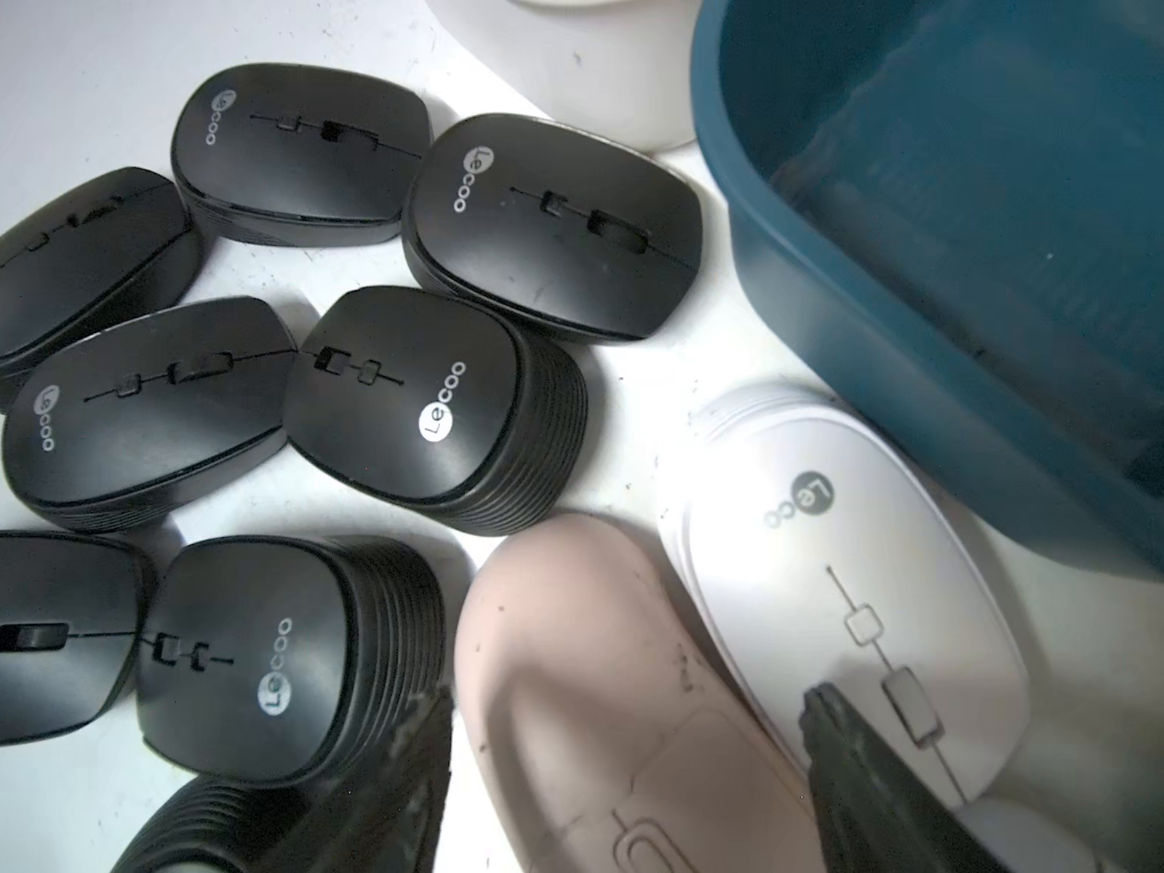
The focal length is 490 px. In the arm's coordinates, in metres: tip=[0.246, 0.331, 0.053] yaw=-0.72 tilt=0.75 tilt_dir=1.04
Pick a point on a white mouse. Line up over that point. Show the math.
White mouse: pixel (843, 575)
Spot straight below the gripper: (637, 702)
Gap right in the image: about 0.044 m
Gap up in the image: about 0.024 m
Image right, in the arm's axes = (cos(yaw), sin(yaw)) = (cos(-0.72), sin(-0.72)) = (0.752, -0.659)
Image up, in the arm's axes = (-sin(yaw), cos(yaw)) = (0.659, 0.752)
Move = gap right * image right + gap up * image up = 0.044 * (0.752, -0.659) + 0.024 * (0.659, 0.752) = (0.049, -0.011) m
New position = tip + move = (0.246, 0.331) + (0.049, -0.011) = (0.295, 0.320) m
Distance to move = sqrt(0.049^2 + (-0.011)^2) = 0.050 m
Lined up before the move (within 0.02 m)? 0.050 >= 0.02, so no
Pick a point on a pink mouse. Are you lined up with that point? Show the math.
Pink mouse: pixel (602, 679)
Spot straight below the gripper: (637, 702)
Gap right in the image: about -0.007 m
Gap up in the image: about 0.003 m
Image right, in the arm's axes = (cos(yaw), sin(yaw)) = (cos(-0.72), sin(-0.72)) = (0.752, -0.659)
Image up, in the arm's axes = (-sin(yaw), cos(yaw)) = (0.659, 0.752)
Move = gap right * image right + gap up * image up = -0.007 * (0.752, -0.659) + 0.003 * (0.659, 0.752) = (-0.003, 0.007) m
New position = tip + move = (0.246, 0.331) + (-0.003, 0.007) = (0.243, 0.338) m
Distance to move = sqrt((-0.003)^2 + 0.007^2) = 0.008 m
Lined up (within 0.02 m)? 0.008 < 0.02, so yes
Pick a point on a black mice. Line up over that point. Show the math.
Black mice: pixel (551, 228)
Spot straight below the gripper: (637, 702)
Gap right in the image: about -0.025 m
Gap up in the image: about 0.110 m
Image right, in the arm's axes = (cos(yaw), sin(yaw)) = (cos(-0.72), sin(-0.72)) = (0.752, -0.659)
Image up, in the arm's axes = (-sin(yaw), cos(yaw)) = (0.659, 0.752)
Move = gap right * image right + gap up * image up = -0.025 * (0.752, -0.659) + 0.110 * (0.659, 0.752) = (0.054, 0.099) m
New position = tip + move = (0.246, 0.331) + (0.054, 0.099) = (0.300, 0.430) m
Distance to move = sqrt(0.054^2 + 0.099^2) = 0.113 m
Lined up before the move (within 0.02 m)? 0.113 >= 0.02, so no
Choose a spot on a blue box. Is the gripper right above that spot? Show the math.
Blue box: pixel (843, 286)
Spot straight below the gripper: (637, 702)
Gap right in the image: about 0.039 m
Gap up in the image: about 0.065 m
Image right, in the arm's axes = (cos(yaw), sin(yaw)) = (cos(-0.72), sin(-0.72)) = (0.752, -0.659)
Image up, in the arm's axes = (-sin(yaw), cos(yaw)) = (0.659, 0.752)
Move = gap right * image right + gap up * image up = 0.039 * (0.752, -0.659) + 0.065 * (0.659, 0.752) = (0.072, 0.023) m
New position = tip + move = (0.246, 0.331) + (0.072, 0.023) = (0.318, 0.354) m
Distance to move = sqrt(0.072^2 + 0.023^2) = 0.076 m
Lined up (within 0.02 m)? 0.076 >= 0.02, so no
